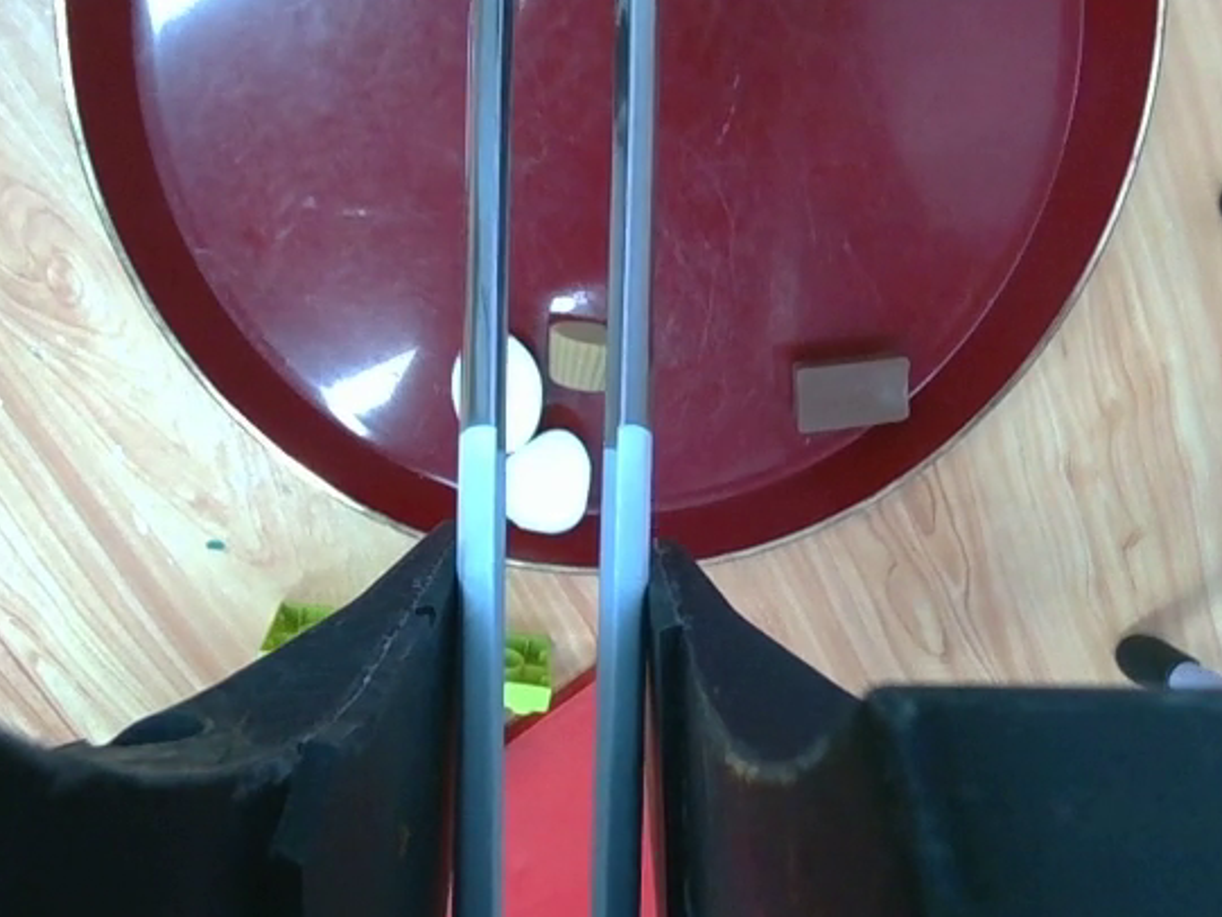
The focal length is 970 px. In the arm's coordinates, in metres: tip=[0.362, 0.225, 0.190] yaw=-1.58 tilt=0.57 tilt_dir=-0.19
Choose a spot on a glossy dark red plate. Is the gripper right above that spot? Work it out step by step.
Glossy dark red plate: at (913, 120)
Where the gripper would land: (523, 326)
Offset right in the picture ≈ 0.121 m
Offset up in the picture ≈ 0.061 m
Picture right, in the arm's axes = (cos(yaw), sin(yaw)) = (cos(-1.58), sin(-1.58)) = (-0.009, -1.000)
Picture up, in the arm's axes = (-sin(yaw), cos(yaw)) = (1.000, -0.009)
Move = offset right · picture right + offset up · picture up = 0.121 · (-0.009, -1.000) + 0.061 · (1.000, -0.009) = (0.060, -0.122) m
Target = tip + move = (0.362, 0.225) + (0.060, -0.122) = (0.422, 0.103) m
Distance to move = √(0.060² + (-0.122)²) = 0.136 m
Lined up (within 0.02 m)? 0.136 ≥ 0.02, so no
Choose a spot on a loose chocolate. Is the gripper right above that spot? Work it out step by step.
Loose chocolate: at (547, 477)
Where the gripper would land: (523, 326)
Offset right in the picture ≈ 0.005 m
Offset up in the picture ≈ -0.045 m
Picture right, in the arm's axes = (cos(yaw), sin(yaw)) = (cos(-1.58), sin(-1.58)) = (-0.009, -1.000)
Picture up, in the arm's axes = (-sin(yaw), cos(yaw)) = (1.000, -0.009)
Move = offset right · picture right + offset up · picture up = 0.005 · (-0.009, -1.000) + (-0.045) · (1.000, -0.009) = (-0.045, -0.005) m
Target = tip + move = (0.362, 0.225) + (-0.045, -0.005) = (0.317, 0.220) m
Distance to move = √((-0.045)² + (-0.005)²) = 0.045 m
Lined up (within 0.02 m)? 0.045 ≥ 0.02, so no
